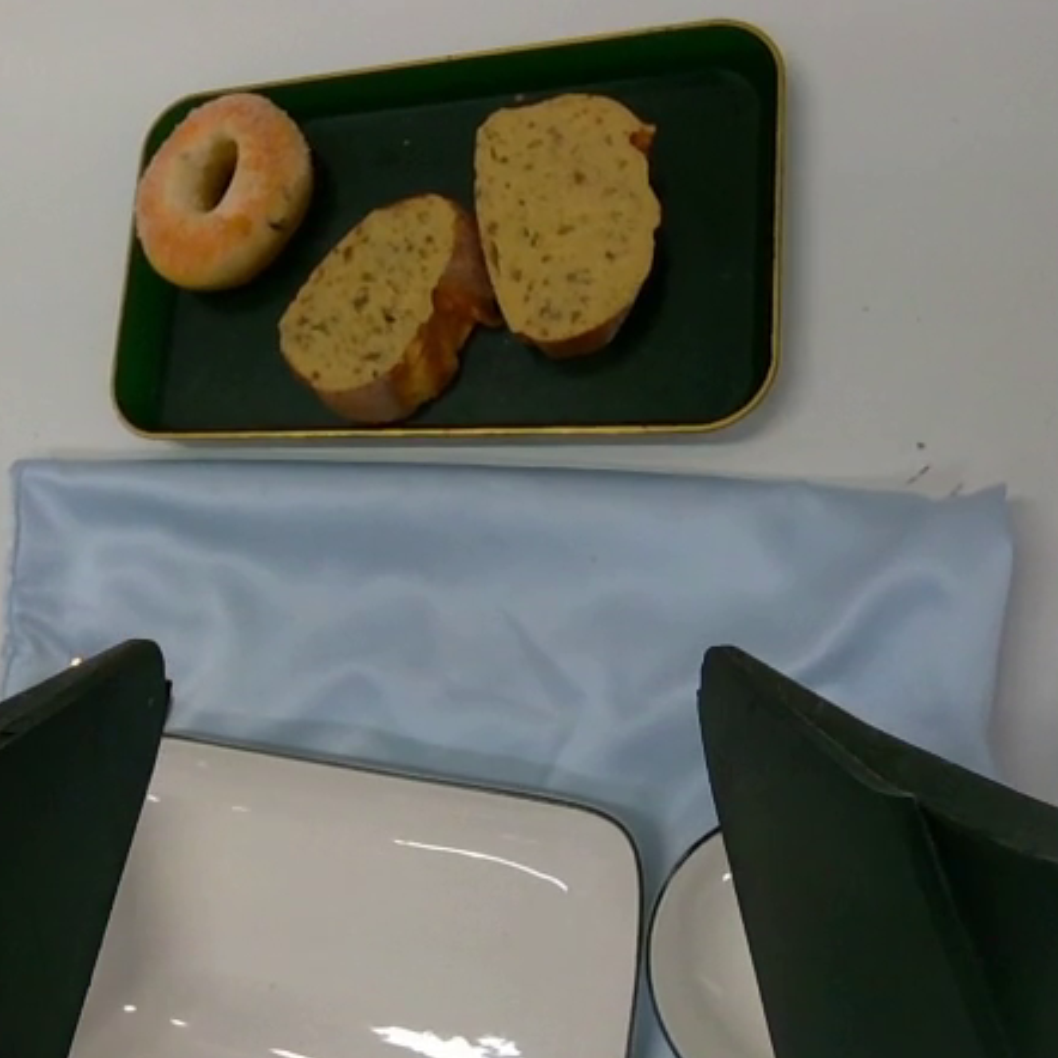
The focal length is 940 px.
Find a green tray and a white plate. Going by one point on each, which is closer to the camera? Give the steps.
Green tray: pixel (199, 374), depth ~ 47.2 cm
White plate: pixel (343, 946), depth ~ 38.7 cm
Comparison: 38.7 < 47.2
Closer: white plate
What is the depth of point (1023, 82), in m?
0.373
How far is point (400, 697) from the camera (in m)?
0.409
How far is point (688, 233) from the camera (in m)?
0.404
